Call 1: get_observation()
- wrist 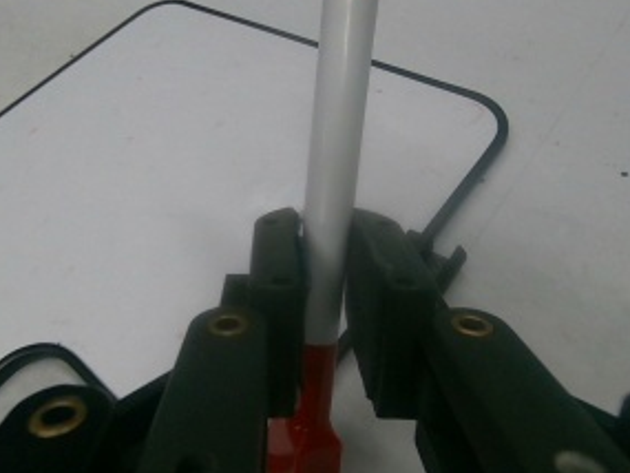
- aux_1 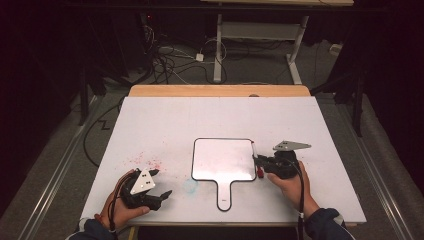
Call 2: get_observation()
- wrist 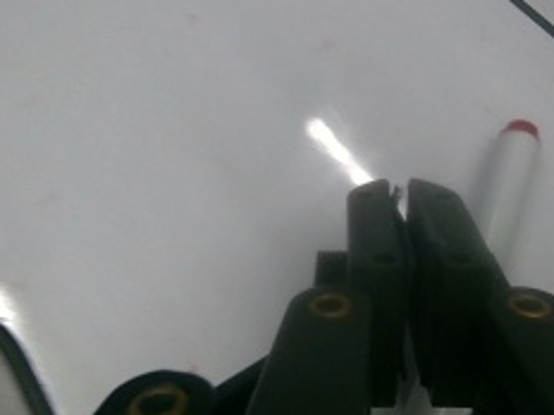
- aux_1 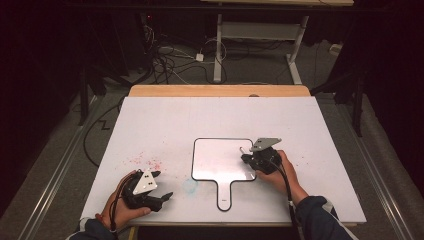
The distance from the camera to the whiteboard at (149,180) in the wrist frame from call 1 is 18.4 cm.
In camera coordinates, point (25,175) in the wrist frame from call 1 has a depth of 19.6 cm.
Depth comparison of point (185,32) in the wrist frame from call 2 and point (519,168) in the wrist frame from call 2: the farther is point (185,32) in the wrist frame from call 2.
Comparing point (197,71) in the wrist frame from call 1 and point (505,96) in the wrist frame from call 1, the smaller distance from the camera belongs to point (505,96) in the wrist frame from call 1.
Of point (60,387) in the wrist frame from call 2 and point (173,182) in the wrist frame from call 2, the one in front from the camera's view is point (60,387) in the wrist frame from call 2.
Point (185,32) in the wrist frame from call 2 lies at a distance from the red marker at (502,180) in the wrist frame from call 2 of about 9.6 cm.
